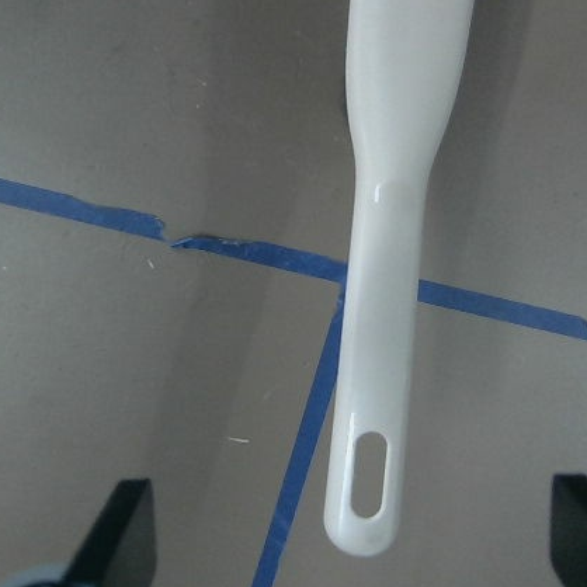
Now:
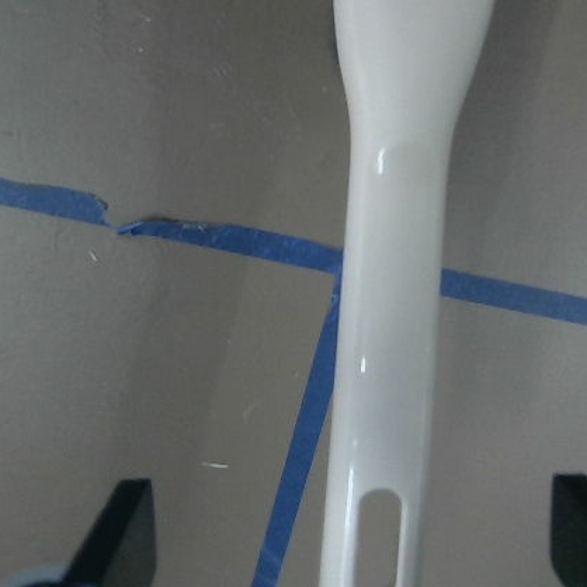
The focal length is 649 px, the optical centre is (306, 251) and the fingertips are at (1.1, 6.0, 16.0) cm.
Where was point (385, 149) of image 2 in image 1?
[380, 185]
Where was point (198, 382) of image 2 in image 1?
[228, 369]
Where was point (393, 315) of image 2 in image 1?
[384, 307]
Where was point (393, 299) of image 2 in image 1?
[384, 296]
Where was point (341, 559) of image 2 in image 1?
[342, 485]
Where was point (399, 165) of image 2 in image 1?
[390, 197]
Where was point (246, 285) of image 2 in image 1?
[270, 291]
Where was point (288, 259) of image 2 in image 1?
[304, 270]
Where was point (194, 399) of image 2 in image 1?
[224, 383]
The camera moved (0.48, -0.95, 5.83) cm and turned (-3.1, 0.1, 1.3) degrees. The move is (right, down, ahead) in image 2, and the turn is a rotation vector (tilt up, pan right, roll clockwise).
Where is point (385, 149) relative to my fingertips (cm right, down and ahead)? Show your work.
In image 1: (380, 185)
Lens distortion: small
With the camera's turn undone = (380, 185) rotated by (3.1, -0.1, -1.3) degrees = (377, 148)
Parallax in x = 377 - 385 = -8 px, too small to triangulate
Depth ≈ 15.0 cm
Right of the camera = (x - centre x) · depth / focal length = (385 - 306) · 15.0 / 649 = 1.8 cm
Down from the camera = (y - centre y) · depth / focal length = (149 - 251) · 15.0 / 649 = -2.4 cm
From the fingertips = (right, down, depth) - fingertips = (1.8, -2.4, 15.0) - (1.1, 6.0, 16.0) = (0.7, -8.4, -1.0) cm
Is that point where the fingertips would close? no
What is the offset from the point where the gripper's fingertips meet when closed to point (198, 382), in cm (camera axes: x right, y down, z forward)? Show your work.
In image 1: (228, 369)
Lens distortion: small
With the camera's turn undone = (228, 369) rotated by (3.1, -0.1, -1.3) degrees = (230, 335)
Parallax in y = 335 - 382 = -47 px
Pixels from centre = 335 - 251 = 84 px
Depth = (focal length · move down - pixels from centre · move ahead) / parallax = (649 · (-0.95) - 84 · 5.83) / (-47) = (-616.55 - 489.72) / (-47) = -1106.27 / (-47) = 23.5 cm
Right of the camera = (x - centre x) · depth / focal length = (198 - 306) · 23.5 / 649 = -3.9 cm
Down from the camera = (y - centre y) · depth / focal length = (382 - 251) · 23.5 / 649 = 4.7 cm
From the fingertips = (right, down, depth) - fingertips = (-3.9, 4.7, 23.5) - (1.1, 6.0, 16.0) = (-5.0, -1.3, 7.5) cm
Is that point where the fingertips would close? no
